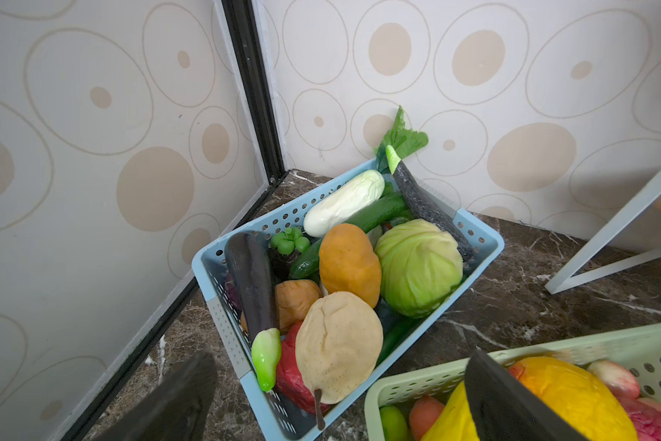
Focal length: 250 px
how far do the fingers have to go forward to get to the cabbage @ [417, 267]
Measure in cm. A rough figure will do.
approximately 14 centimeters

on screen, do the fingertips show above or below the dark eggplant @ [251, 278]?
below

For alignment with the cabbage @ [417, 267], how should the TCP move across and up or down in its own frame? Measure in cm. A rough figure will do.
8 centimeters to the right; 6 centimeters down

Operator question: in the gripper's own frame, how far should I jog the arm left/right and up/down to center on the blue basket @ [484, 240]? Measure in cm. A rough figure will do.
18 centimeters to the right; 6 centimeters down

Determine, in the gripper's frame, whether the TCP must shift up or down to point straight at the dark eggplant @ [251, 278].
down

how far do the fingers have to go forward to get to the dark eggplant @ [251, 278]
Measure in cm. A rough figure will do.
approximately 13 centimeters

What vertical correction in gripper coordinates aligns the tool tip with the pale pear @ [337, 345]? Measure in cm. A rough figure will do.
6 centimeters down

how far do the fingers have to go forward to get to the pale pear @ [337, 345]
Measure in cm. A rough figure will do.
approximately 6 centimeters

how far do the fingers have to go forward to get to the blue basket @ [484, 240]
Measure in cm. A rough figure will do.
approximately 20 centimeters

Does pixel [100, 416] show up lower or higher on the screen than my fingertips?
lower

